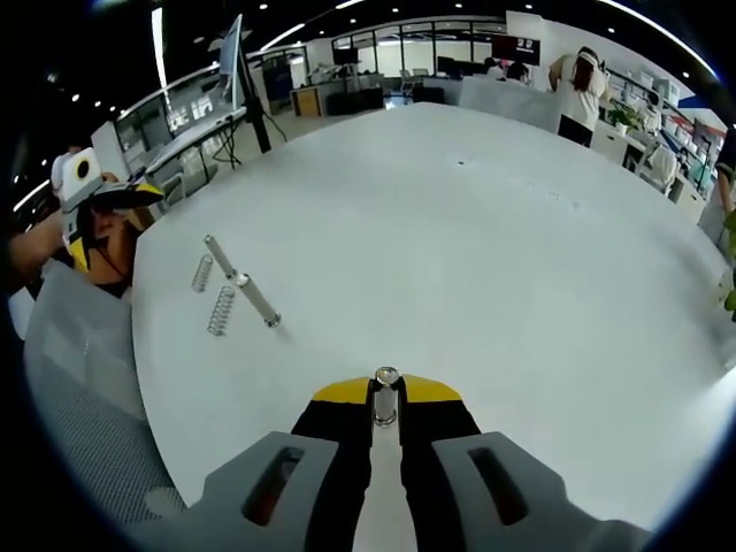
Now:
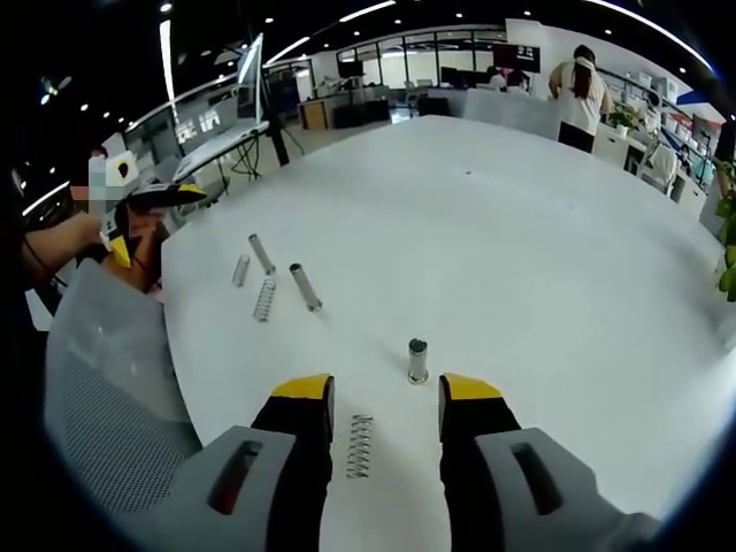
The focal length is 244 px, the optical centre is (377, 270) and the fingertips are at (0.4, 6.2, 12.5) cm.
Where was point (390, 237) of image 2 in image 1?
[369, 235]
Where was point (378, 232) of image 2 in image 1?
[356, 230]
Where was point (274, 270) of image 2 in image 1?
[235, 275]
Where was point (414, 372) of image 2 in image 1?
[380, 412]
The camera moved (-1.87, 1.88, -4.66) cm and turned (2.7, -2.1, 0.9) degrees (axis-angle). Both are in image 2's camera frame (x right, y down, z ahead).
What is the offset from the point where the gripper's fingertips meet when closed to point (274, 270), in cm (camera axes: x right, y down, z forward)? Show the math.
In image 1: (235, 275)
Lens distortion: too large to triangulate
Depth ≈ 30.1 cm
Right of the camera ≈ -13.6 cm
Down from the camera ≈ 0.0 cm
Offset = (right, down, depth) - fingertips = (-13.6, 0.0, 30.1) - (0.4, 6.2, 12.5) = (-14.0, -6.2, 17.6) cm
Would closing now pinch that exact spot? no
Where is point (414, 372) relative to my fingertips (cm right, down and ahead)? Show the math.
In image 1: (380, 412)
Lens distortion: too large to triangulate
Depth ≈ 16.9 cm
Right of the camera ≈ 2.7 cm
Down from the camera ≈ 7.5 cm
Offset = (right, down, depth) - fingertips = (2.7, 7.5, 16.9) - (0.4, 6.2, 12.5) = (2.3, 1.3, 4.4) cm
Would closing now pinch that exact spot? no
